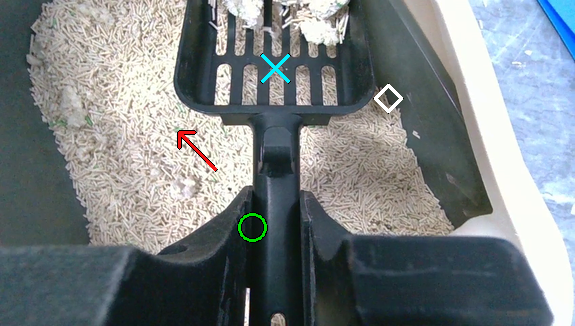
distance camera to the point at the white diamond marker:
21.6cm
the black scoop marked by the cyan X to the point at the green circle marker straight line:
10.0cm
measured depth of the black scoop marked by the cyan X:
17.8cm
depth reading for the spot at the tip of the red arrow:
20.6cm
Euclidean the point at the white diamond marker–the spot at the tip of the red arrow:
15.2cm
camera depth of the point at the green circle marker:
12.4cm
